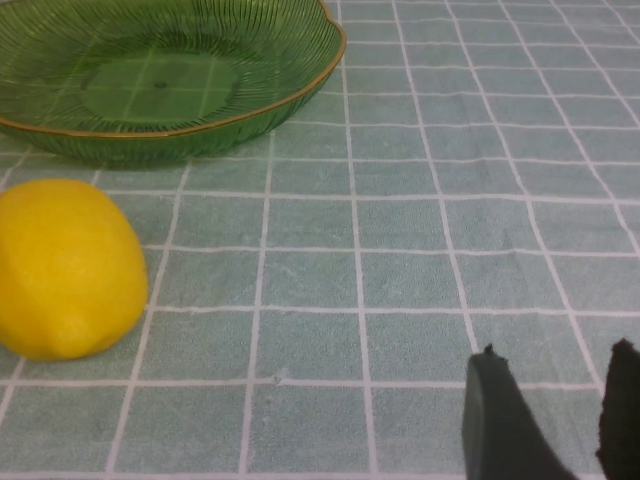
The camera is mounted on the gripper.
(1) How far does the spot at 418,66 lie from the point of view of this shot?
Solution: 46.7cm
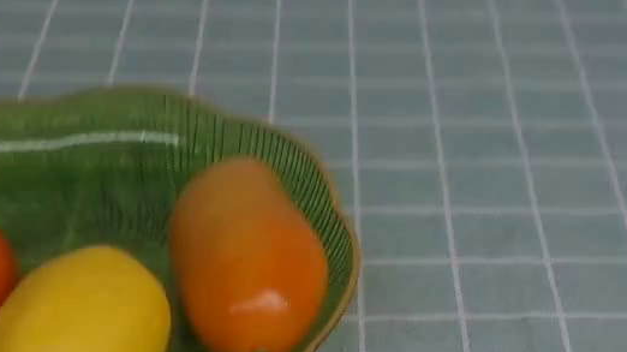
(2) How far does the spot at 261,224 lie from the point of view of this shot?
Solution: 47.9cm
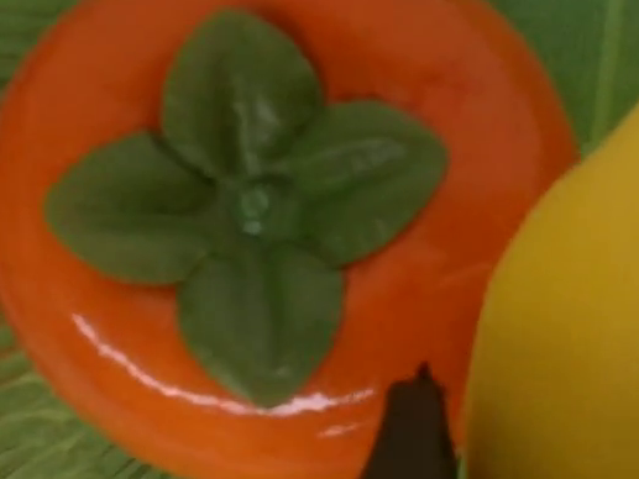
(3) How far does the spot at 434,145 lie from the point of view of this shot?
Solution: 15.0cm
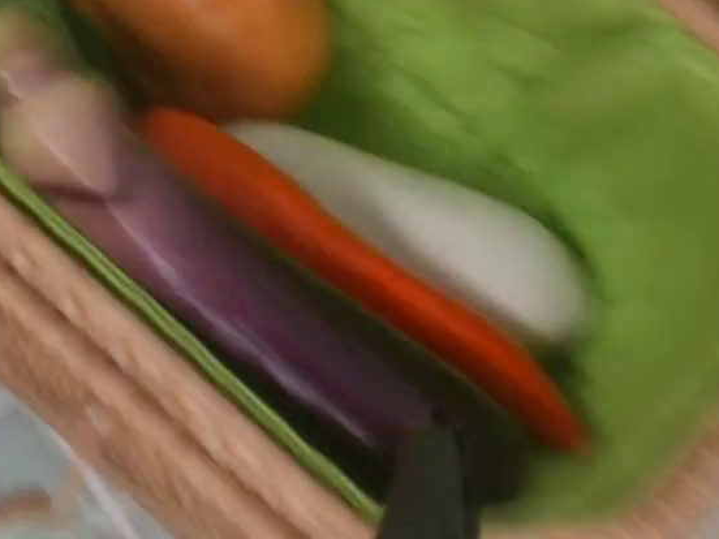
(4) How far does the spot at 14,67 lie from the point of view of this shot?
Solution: 29.2cm
